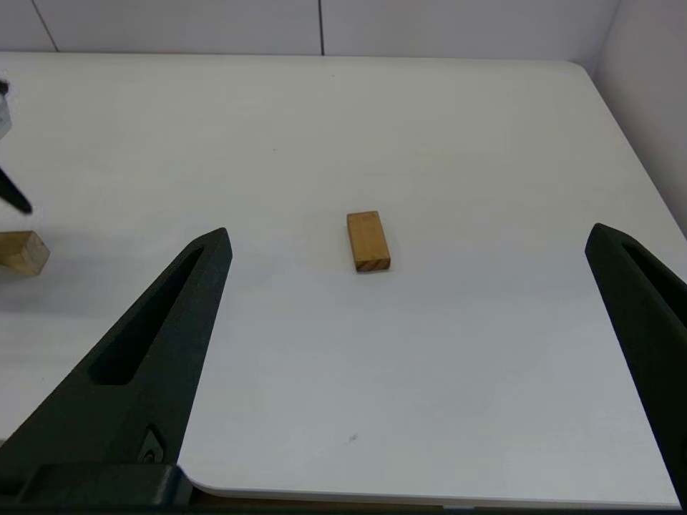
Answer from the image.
which of the spot at x=373, y=272 and the spot at x=528, y=440 does the camera see from farther away
The spot at x=373, y=272.
How far is the rectangular building block at x=368, y=240 from where the picture was taken?
Approximately 39.8 cm.
Say the depth of the spot at x=423, y=316.
Approximately 36.2 cm.
State how much farther from the camera the spot at x=645, y=156 is than the spot at x=584, y=203.
Approximately 8.3 cm.
